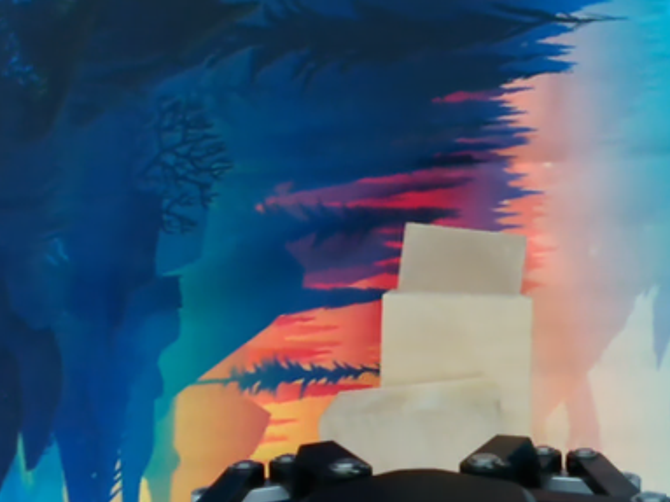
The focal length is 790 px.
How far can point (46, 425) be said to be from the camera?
1.495 feet

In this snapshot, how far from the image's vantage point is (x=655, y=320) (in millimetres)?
419

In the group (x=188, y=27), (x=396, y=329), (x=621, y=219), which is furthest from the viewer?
(x=188, y=27)

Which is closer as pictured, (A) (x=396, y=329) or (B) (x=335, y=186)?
(A) (x=396, y=329)

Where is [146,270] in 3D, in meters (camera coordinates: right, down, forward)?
(-0.104, 0.011, 0.452)

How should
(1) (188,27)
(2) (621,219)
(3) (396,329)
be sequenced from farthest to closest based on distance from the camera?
(1) (188,27) > (2) (621,219) > (3) (396,329)

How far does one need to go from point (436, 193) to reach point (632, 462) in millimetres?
182

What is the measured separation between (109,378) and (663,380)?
30.5 cm

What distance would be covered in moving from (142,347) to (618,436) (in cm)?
26.6

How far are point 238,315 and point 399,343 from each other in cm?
14.9

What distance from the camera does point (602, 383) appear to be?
421 mm

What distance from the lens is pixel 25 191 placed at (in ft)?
1.519

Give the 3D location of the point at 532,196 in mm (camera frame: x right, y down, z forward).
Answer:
(109, -30, 429)

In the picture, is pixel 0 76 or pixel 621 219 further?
pixel 0 76

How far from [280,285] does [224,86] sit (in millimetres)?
116

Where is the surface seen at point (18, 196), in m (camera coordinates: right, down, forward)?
(-0.175, -0.030, 0.463)

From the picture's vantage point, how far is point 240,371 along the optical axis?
0.444 metres

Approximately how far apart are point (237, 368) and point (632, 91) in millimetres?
268

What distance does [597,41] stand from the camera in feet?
1.406

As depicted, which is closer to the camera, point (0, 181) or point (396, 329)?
point (396, 329)

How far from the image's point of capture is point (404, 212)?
0.437 metres

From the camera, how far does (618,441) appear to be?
41.8 cm

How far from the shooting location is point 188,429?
1.465ft
